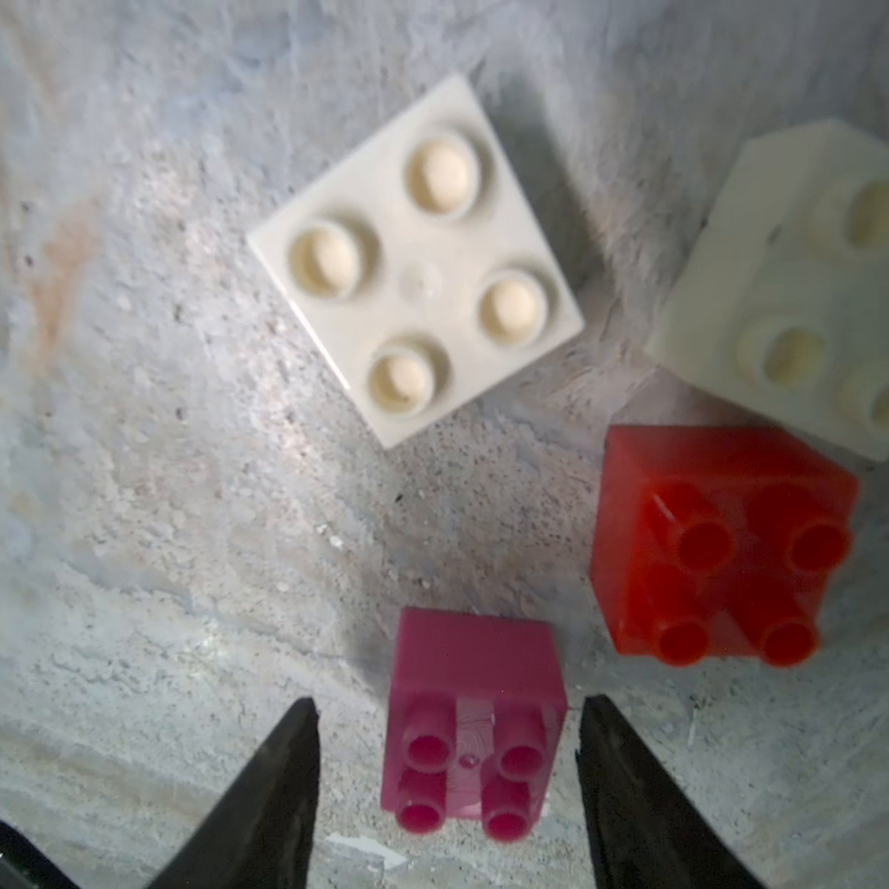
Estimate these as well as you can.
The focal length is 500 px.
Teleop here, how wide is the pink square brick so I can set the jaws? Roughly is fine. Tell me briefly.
About 30 millimetres.

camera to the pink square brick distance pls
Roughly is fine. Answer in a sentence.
Its depth is about 87 millimetres.

